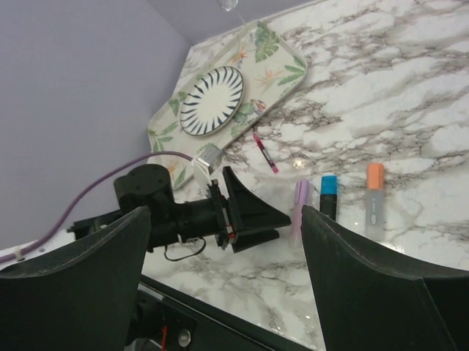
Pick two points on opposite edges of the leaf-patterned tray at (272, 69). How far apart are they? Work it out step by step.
Actual size: about 38.8 cm
Edge pixels: (172, 150), (285, 42)
Size in pixels = sqrt((285 - 172)^2 + (150 - 42)^2) = 156 px
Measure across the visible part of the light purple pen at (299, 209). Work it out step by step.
Actual size: about 11.6 cm
Edge pixels: (295, 246), (304, 179)
Size in pixels = sqrt((304 - 295)^2 + (246 - 179)^2) = 68 px
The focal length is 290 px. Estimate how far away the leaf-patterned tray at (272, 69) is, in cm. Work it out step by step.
Distance from the camera = focal length * actual size / size in pixels = 290 * 38.8 / 156 = 72.1 cm
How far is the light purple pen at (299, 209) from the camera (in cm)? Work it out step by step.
Distance from the camera = focal length * actual size / size in pixels = 290 * 11.6 / 68 = 49.5 cm
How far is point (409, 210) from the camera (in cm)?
40.3
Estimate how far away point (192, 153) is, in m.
0.719
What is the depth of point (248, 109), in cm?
66.1
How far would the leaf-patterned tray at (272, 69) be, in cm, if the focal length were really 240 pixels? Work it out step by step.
Distance from the camera = focal length * actual size / size in pixels = 240 * 38.8 / 156 = 59.7 cm
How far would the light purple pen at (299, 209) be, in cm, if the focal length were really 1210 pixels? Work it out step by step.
Distance from the camera = focal length * actual size / size in pixels = 1210 * 11.6 / 68 = 206.4 cm
